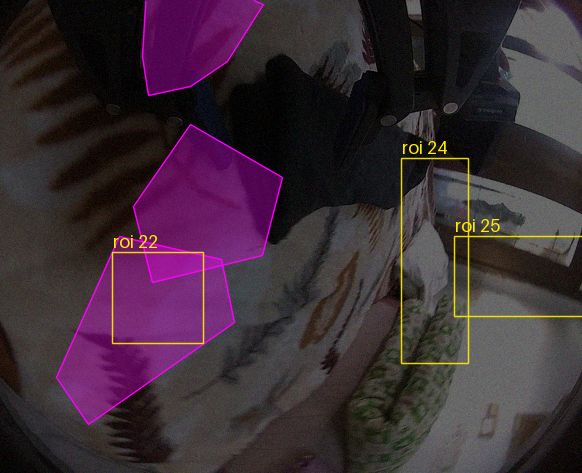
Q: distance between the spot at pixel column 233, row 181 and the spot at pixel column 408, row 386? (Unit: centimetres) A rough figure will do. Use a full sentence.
The real-world distance between the spot at pixel column 233, row 181 and the spot at pixel column 408, row 386 is approximately 45cm.
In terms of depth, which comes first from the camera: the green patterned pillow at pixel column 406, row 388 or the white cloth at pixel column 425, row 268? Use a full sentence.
Depth-wise, of the green patterned pillow at pixel column 406, row 388 and the white cloth at pixel column 425, row 268, the nearer is the green patterned pillow.
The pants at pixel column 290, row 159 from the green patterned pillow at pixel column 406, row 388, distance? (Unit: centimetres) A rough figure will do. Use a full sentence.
The direct distance between the pants at pixel column 290, row 159 and the green patterned pillow at pixel column 406, row 388 works out to 44cm.
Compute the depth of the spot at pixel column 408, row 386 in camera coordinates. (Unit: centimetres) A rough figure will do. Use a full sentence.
The spot at pixel column 408, row 386 sits 28cm from the camera.
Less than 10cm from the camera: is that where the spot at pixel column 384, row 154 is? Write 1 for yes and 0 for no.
0
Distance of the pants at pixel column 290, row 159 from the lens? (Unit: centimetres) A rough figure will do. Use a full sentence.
The scene depth at the pants at pixel column 290, row 159 is 13cm.
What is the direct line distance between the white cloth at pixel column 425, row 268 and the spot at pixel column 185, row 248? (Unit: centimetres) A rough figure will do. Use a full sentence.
In the real scene, the white cloth at pixel column 425, row 268 and the spot at pixel column 185, row 248 are separated by 75cm, point to point.
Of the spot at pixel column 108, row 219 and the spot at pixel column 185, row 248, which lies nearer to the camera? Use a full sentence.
Comparing how far the spot at pixel column 108, row 219 and the spot at pixel column 185, row 248 are from the camera, the nearer is the spot at pixel column 108, row 219.
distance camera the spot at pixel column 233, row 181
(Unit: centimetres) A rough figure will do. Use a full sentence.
From the lens, the spot at pixel column 233, row 181 is about 12cm away.
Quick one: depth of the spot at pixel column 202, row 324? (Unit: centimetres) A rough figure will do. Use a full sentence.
From where the picture was taken, the spot at pixel column 202, row 324 is about 13cm away.
